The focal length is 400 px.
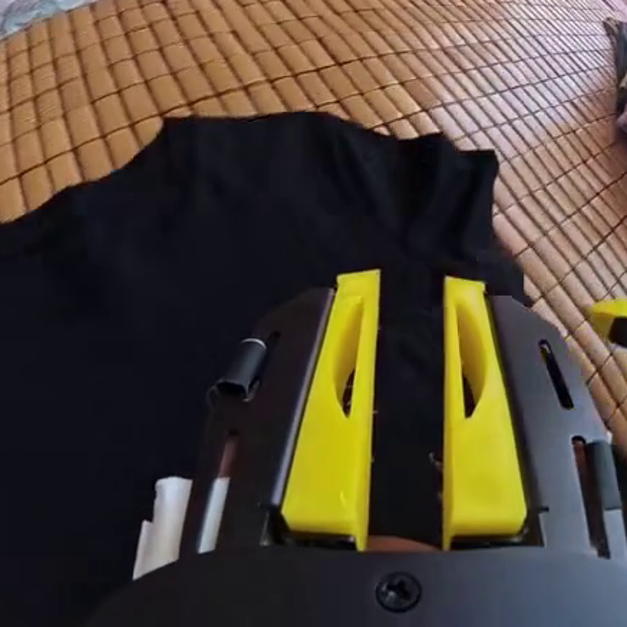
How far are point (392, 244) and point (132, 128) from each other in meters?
0.230

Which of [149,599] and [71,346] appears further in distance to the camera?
[71,346]

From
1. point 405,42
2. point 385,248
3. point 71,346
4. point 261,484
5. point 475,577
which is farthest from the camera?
point 405,42

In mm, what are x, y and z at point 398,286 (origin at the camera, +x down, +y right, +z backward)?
(-20, 62, -292)

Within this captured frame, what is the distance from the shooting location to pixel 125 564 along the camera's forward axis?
0.209 metres

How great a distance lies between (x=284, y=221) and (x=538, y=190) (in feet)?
0.860

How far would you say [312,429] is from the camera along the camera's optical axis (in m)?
0.079

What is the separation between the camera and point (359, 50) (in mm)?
365

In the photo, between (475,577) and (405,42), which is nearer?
(475,577)

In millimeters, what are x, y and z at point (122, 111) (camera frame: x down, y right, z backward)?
(-160, -167, -298)

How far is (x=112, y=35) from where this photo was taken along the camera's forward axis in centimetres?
32.2

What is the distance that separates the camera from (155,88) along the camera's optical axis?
310 mm

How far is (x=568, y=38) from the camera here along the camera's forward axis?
1.591ft

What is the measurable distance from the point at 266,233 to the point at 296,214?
0.027 meters

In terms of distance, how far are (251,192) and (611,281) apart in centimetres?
35.2

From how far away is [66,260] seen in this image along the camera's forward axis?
251 mm

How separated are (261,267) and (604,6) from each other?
3.305ft

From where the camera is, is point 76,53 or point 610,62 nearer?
point 76,53

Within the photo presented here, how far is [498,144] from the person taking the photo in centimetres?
36.0

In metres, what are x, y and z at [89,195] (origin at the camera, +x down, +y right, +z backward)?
(-0.078, -0.164, -0.265)

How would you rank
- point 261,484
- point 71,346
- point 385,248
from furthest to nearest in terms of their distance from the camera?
point 385,248, point 71,346, point 261,484

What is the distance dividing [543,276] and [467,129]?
16.7 centimetres

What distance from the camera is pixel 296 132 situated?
1.022ft
